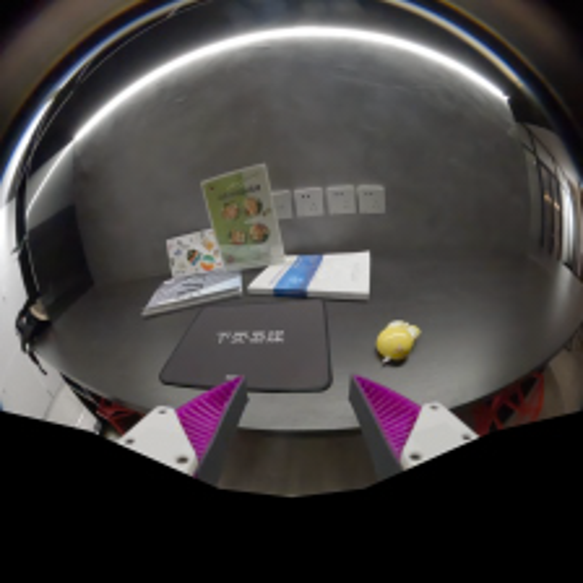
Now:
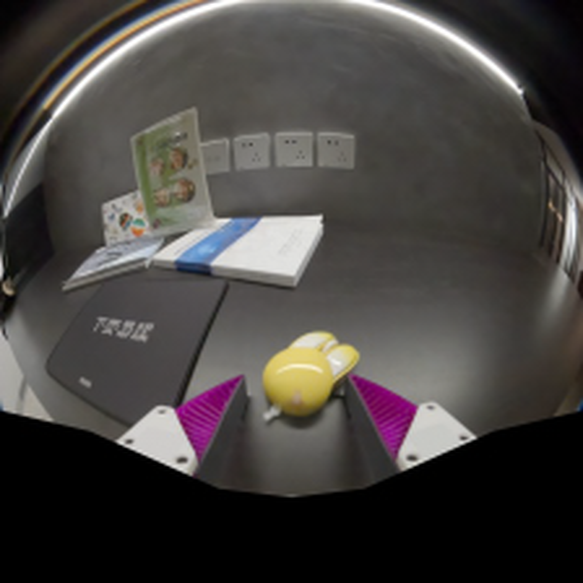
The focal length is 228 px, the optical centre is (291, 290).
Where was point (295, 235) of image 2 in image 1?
[355, 266]
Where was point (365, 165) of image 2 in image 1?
[392, 208]
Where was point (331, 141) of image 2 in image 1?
[367, 193]
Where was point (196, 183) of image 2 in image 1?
[270, 227]
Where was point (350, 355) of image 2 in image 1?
[417, 330]
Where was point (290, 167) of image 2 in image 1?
[338, 214]
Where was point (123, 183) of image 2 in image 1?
[186, 222]
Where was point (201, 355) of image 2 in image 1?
[330, 342]
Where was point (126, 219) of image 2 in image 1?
[194, 255]
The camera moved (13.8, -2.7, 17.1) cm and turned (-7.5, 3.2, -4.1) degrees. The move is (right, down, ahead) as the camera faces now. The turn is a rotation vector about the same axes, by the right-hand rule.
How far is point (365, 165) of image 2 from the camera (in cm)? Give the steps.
Same point in image 1: (392, 208)
Lens distortion: too large to triangulate
Depth ≈ 47.5 cm
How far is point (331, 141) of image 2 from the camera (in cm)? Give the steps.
Same point in image 1: (367, 193)
Lens distortion: too large to triangulate
Depth ≈ 44.6 cm
